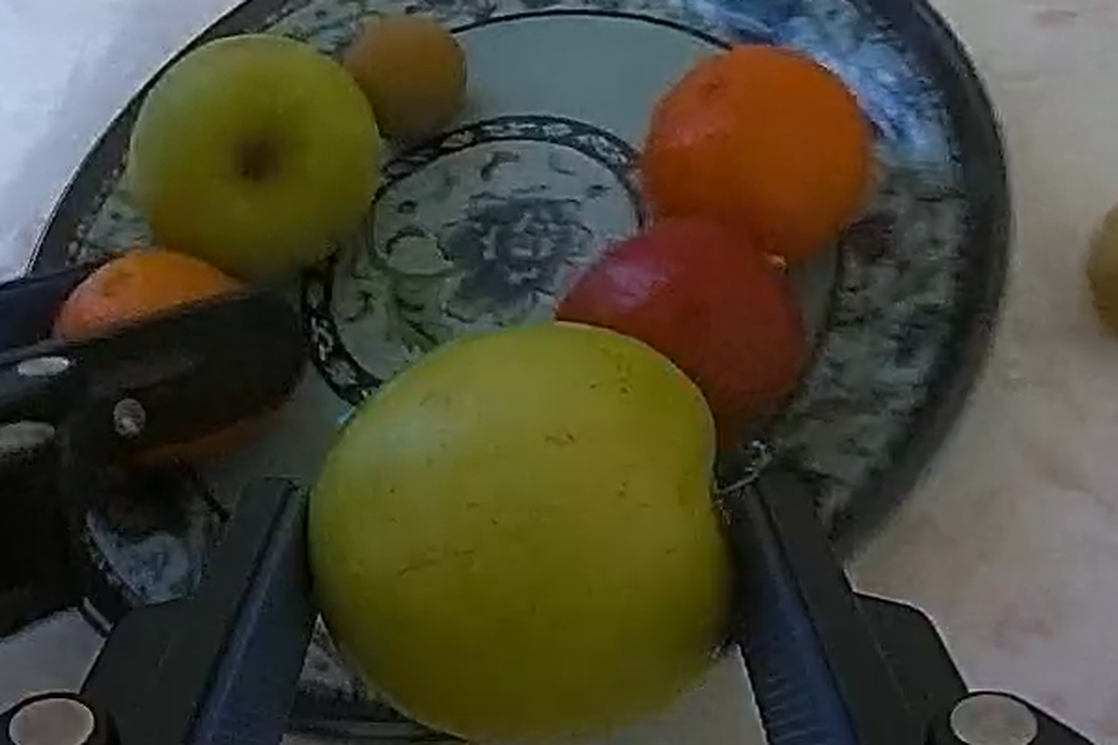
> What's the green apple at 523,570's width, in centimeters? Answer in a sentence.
From the image, the width of the green apple at 523,570 is estimated at 4.0 cm.
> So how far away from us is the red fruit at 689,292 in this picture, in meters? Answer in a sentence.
From the viewpoint of this photo, the red fruit at 689,292 is 0.146 m away.
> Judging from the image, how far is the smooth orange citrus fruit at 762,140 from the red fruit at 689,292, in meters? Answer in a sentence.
Going straight from the smooth orange citrus fruit at 762,140 to the red fruit at 689,292 covers 0.029 m.
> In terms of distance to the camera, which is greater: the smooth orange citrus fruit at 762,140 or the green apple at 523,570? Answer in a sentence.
Of the smooth orange citrus fruit at 762,140 and the green apple at 523,570, the more distant from the viewpoint is the smooth orange citrus fruit.
